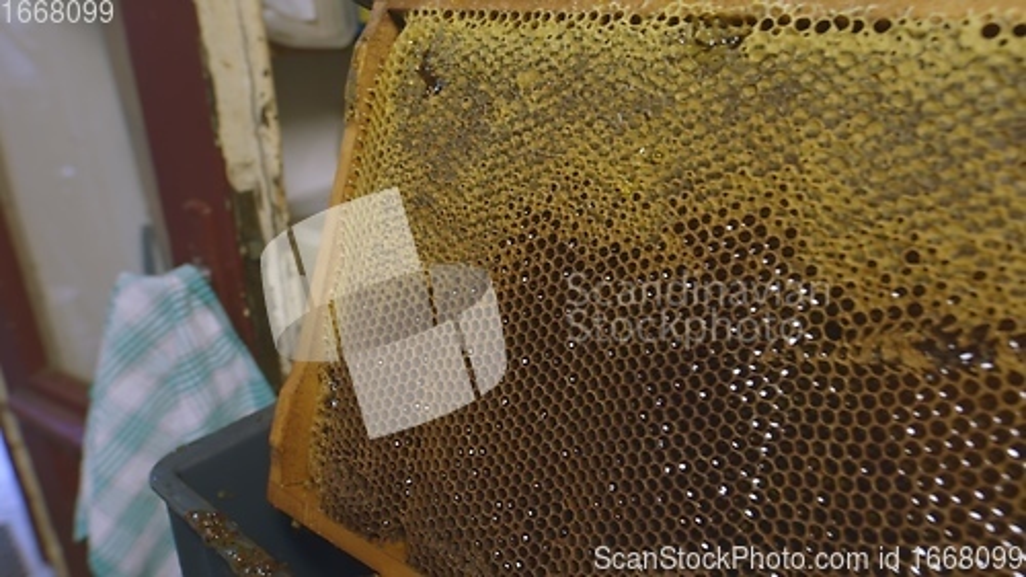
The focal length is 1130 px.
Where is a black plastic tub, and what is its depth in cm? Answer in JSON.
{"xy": [239, 510], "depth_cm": 43.5}
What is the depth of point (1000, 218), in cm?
28.3
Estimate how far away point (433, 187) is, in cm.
37.5
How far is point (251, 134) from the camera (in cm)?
55.0
